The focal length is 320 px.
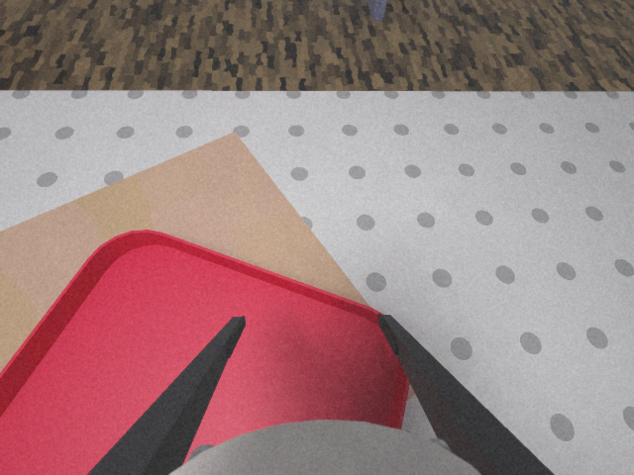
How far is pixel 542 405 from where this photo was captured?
21.9 centimetres

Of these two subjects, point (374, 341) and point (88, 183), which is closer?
point (374, 341)

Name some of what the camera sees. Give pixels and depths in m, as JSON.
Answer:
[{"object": "tray", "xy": [159, 329], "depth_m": 0.222}]

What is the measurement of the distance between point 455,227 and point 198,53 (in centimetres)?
181.5

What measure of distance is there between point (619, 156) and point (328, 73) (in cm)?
153.9

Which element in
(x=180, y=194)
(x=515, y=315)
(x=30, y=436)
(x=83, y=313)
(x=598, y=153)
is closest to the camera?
(x=30, y=436)

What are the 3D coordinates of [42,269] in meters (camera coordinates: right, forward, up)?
(-0.205, 0.238, -0.024)

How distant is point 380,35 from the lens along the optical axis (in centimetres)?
183.6

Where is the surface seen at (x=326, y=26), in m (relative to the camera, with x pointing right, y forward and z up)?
(0.054, 1.840, 1.216)

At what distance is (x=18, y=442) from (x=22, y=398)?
0.024m

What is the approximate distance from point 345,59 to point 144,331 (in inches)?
71.73

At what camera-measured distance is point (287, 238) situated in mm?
264

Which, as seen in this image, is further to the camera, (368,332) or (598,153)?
(598,153)

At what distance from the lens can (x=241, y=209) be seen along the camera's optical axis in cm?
27.4

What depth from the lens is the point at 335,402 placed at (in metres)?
0.208

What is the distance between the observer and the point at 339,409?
0.677 ft

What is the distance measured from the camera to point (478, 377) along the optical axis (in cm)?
22.5

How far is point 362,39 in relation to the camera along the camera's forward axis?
1806mm
